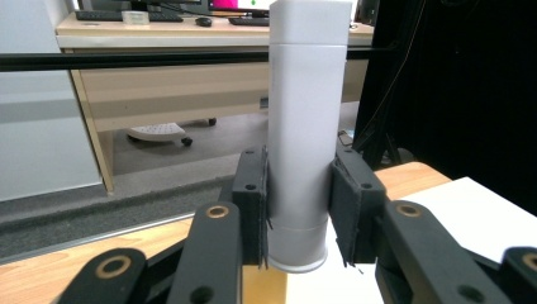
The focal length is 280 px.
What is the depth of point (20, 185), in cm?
111.8
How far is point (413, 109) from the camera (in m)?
1.420
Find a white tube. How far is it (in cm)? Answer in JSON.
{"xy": [308, 22], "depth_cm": 7.5}
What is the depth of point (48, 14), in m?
0.899
